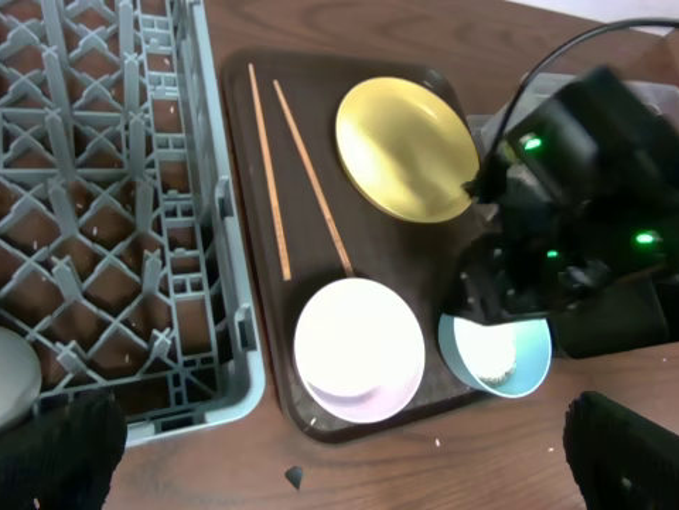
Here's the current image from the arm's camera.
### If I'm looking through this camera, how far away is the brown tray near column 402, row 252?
19.4 in from the camera.

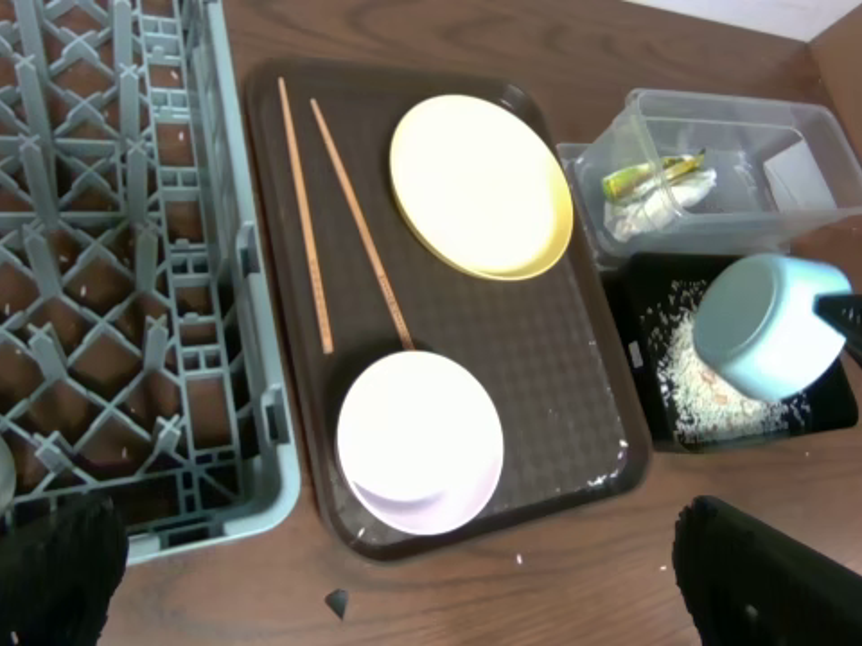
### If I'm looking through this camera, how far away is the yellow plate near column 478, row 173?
21.2 in from the camera.

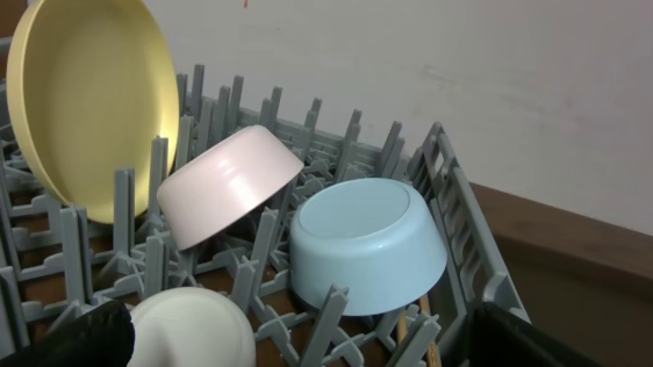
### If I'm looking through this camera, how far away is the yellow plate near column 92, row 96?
11.7 in from the camera.

